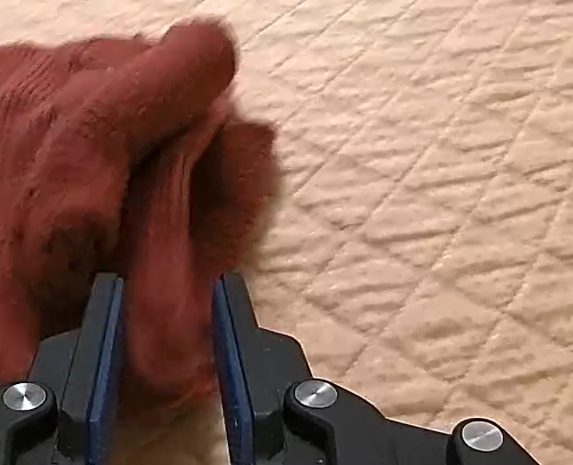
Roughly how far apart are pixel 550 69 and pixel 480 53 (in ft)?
0.119

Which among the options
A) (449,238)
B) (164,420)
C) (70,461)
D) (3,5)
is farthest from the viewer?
(3,5)

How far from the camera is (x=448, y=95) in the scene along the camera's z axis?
229 mm

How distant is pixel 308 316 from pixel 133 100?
3.29 inches

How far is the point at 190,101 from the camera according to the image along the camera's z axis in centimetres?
15.7

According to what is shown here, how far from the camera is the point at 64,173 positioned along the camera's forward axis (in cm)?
13.2

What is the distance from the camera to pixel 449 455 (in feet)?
0.256

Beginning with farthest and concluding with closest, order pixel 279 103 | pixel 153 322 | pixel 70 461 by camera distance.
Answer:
pixel 279 103, pixel 153 322, pixel 70 461

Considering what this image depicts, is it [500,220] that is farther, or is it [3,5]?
[3,5]

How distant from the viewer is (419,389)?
0.490 feet

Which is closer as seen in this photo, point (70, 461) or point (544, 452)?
point (70, 461)

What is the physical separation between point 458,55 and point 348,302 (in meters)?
0.145

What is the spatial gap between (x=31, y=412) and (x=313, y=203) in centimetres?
14.0

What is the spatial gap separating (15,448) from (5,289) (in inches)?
2.79

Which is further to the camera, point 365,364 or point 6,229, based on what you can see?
point 365,364

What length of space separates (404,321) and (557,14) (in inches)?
8.18

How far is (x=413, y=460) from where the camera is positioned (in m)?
0.079

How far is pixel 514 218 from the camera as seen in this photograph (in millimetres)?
183

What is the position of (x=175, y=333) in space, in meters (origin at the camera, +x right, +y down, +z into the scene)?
(-0.025, 0.024, 0.127)

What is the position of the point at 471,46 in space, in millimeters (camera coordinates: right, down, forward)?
(95, -87, 250)

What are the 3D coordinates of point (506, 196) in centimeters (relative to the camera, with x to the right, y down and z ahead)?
(8.1, -1.0, 19.0)

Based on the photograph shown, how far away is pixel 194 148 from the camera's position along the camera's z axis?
0.520 feet

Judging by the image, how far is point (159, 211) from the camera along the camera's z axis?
14.3 cm
